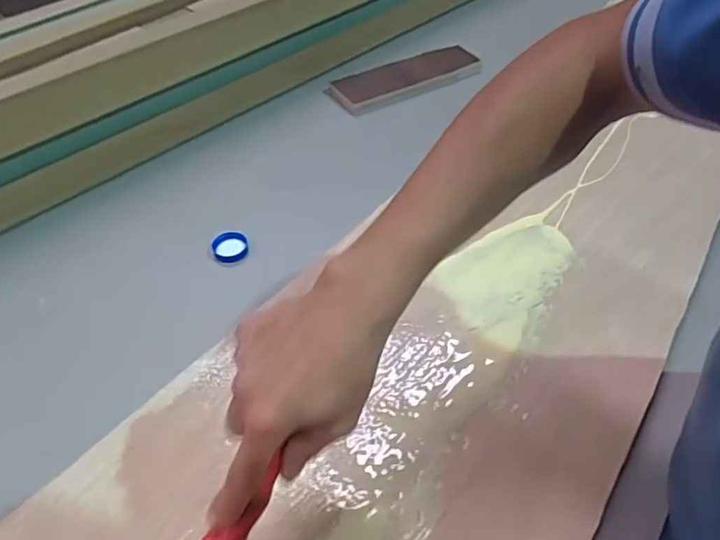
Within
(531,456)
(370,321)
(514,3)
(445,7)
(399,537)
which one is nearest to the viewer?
(370,321)

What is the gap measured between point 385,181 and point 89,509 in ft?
2.009

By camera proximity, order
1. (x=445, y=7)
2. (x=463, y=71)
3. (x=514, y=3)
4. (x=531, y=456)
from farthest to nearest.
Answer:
1. (x=514, y=3)
2. (x=445, y=7)
3. (x=463, y=71)
4. (x=531, y=456)

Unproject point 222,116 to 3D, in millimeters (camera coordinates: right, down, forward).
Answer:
(-196, -221, 806)

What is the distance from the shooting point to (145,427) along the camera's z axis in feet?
1.593

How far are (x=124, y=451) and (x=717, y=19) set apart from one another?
1.687 ft

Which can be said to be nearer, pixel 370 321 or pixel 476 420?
pixel 370 321

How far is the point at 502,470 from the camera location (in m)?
0.455

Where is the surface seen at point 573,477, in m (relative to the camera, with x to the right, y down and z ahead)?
(0.177, 0.172, 0.447)

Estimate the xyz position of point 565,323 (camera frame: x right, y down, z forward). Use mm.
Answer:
(207, 54, 543)

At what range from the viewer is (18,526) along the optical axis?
42.4 centimetres

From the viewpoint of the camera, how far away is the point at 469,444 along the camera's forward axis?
0.473 m

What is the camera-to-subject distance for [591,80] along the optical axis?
13.27 inches

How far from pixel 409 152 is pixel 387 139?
44 millimetres

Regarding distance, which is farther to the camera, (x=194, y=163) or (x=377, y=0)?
(x=377, y=0)

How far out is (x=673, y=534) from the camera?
43.1cm

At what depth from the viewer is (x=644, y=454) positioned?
46.6 centimetres

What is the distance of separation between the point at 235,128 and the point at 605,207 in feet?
1.716

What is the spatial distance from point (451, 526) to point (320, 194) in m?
0.542

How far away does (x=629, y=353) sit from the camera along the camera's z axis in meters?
0.523

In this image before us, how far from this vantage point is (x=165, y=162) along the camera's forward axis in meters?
0.748

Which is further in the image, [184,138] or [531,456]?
[184,138]

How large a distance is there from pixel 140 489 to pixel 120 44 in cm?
70.6
